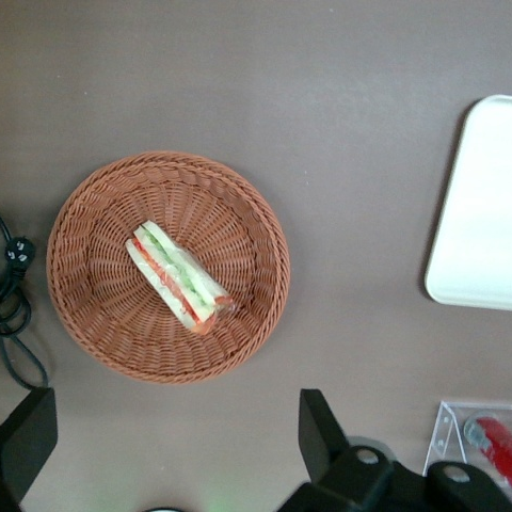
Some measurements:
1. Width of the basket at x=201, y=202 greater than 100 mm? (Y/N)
Y
